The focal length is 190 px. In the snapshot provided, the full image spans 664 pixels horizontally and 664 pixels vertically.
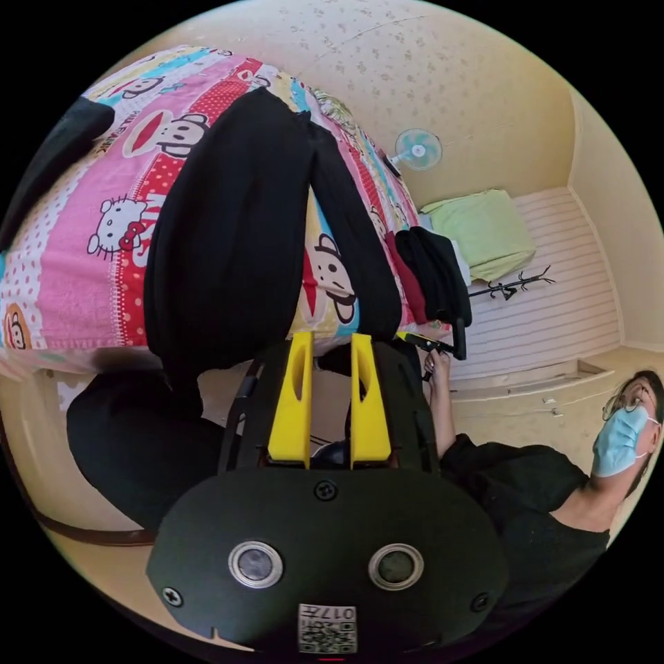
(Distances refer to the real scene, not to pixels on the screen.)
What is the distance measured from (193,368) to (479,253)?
8.217ft

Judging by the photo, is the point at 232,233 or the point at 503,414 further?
the point at 503,414

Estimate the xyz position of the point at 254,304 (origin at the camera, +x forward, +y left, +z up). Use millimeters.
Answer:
(246, 109, 44)

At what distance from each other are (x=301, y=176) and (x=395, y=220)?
651 mm

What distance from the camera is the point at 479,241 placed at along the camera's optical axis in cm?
165.6

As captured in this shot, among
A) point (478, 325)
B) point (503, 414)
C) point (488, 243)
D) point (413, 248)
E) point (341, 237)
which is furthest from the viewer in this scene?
point (478, 325)

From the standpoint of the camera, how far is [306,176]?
0.342 metres

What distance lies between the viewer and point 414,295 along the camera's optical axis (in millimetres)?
638

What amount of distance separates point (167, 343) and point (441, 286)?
731mm

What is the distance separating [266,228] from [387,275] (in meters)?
0.368

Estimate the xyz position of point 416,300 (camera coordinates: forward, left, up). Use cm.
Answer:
(63.9, -28.1, 12.9)

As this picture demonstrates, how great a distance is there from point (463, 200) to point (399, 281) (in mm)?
2179

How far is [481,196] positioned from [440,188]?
0.534 m

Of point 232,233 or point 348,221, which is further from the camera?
point 348,221

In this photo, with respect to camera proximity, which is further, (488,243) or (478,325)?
(478,325)

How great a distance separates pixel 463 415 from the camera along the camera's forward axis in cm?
131.8

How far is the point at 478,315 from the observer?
2.184 m

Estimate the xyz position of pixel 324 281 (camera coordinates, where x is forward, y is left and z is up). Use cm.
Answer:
(33.9, 2.1, 9.9)

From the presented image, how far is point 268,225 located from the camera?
0.259 meters

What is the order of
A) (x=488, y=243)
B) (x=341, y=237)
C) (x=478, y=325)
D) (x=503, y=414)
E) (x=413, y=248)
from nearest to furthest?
(x=341, y=237), (x=413, y=248), (x=503, y=414), (x=488, y=243), (x=478, y=325)

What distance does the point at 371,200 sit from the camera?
0.652m

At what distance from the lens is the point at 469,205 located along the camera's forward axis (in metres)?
1.632

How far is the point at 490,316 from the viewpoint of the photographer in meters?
2.072
